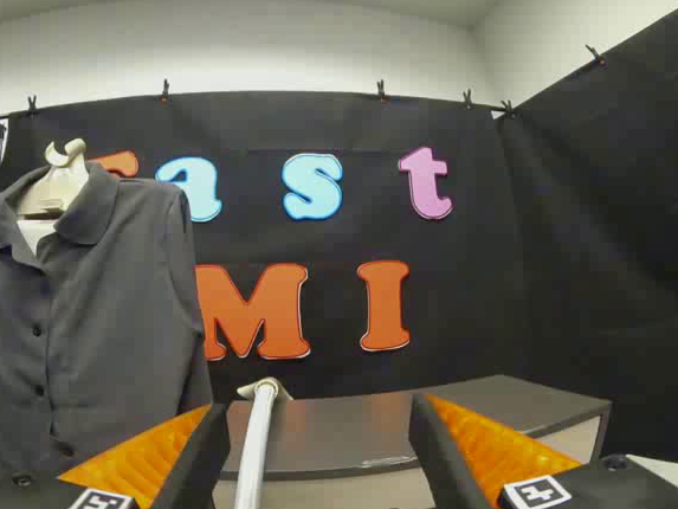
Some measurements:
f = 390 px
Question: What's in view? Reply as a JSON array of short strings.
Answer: ["dark button-up shirt", "pale hanger", "white pole", "grey-topped furniture", "black curtain", "colourful cutout letters", "black clips", "gripper fingers with orange pads"]

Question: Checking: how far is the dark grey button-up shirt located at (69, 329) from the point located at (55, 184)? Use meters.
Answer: Approximately 0.27 metres

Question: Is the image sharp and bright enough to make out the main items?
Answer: Yes, it's evenly lit and clear enough, though a little soft.

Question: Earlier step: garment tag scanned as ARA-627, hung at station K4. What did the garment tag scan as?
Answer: The garment tag scanned as ARA-627.

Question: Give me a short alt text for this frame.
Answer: Dark shirt on a hanger near a gripper

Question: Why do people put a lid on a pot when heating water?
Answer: A lid traps heat and steam, so the water boils sooner.

